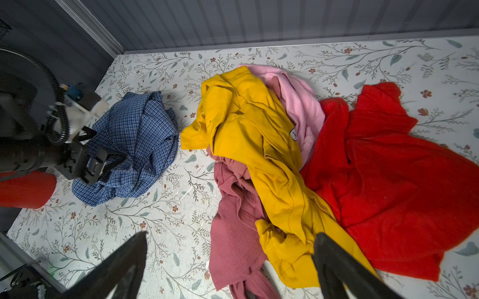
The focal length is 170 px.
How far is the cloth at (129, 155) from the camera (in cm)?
42.4
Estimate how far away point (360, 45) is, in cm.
40.0
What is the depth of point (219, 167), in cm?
36.4
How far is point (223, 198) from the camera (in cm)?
31.5
